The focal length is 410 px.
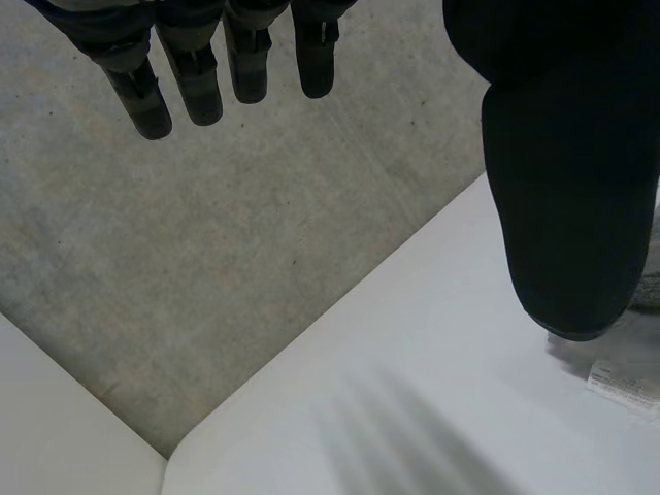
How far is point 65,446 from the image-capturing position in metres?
0.477

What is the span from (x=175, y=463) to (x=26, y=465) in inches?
8.47

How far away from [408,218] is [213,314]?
364mm

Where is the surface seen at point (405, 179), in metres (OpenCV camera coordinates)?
(0.129, -0.123, 0.700)

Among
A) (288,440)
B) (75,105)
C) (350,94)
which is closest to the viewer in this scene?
(288,440)

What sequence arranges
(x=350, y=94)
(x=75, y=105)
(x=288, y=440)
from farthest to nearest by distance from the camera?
(x=350, y=94) → (x=75, y=105) → (x=288, y=440)

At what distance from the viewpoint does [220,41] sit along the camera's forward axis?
1.946ft

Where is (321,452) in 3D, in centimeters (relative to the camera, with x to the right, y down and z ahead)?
(-1.0, 21.6, 43.3)

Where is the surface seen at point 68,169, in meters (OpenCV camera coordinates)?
(-0.368, -0.114, 0.563)

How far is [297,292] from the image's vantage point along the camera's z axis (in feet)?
2.200

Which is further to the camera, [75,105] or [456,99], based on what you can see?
[456,99]

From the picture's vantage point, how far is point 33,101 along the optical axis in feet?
1.779

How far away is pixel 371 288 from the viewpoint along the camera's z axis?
2.136 ft

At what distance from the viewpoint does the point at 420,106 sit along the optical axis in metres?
0.692

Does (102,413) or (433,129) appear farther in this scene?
(433,129)

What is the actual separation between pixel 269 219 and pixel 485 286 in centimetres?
33.7

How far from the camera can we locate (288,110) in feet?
2.079

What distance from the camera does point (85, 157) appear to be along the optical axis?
566mm

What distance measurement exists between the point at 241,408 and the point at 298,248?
260 millimetres

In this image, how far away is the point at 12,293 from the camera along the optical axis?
0.564 metres

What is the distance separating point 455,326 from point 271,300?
1.008 feet

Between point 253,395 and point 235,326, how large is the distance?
11.1 cm
